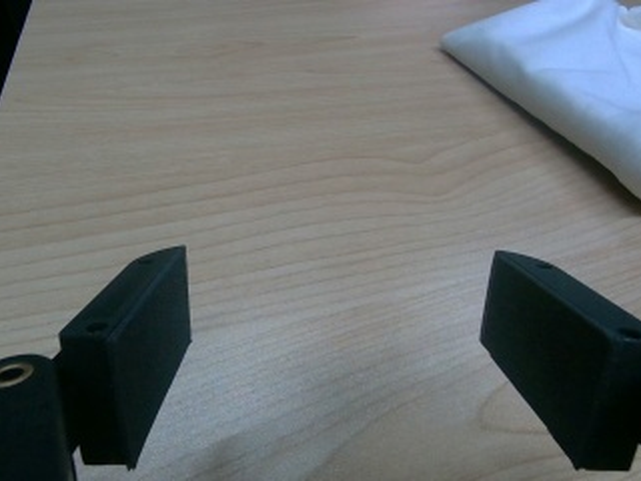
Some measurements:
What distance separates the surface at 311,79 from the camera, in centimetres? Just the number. 27.4
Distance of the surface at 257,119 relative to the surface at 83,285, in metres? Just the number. 0.130
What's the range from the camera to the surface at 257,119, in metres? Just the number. 0.235
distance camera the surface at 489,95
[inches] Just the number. 10.9
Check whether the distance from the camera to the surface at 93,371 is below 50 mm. no
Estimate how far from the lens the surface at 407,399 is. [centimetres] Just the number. 12.9
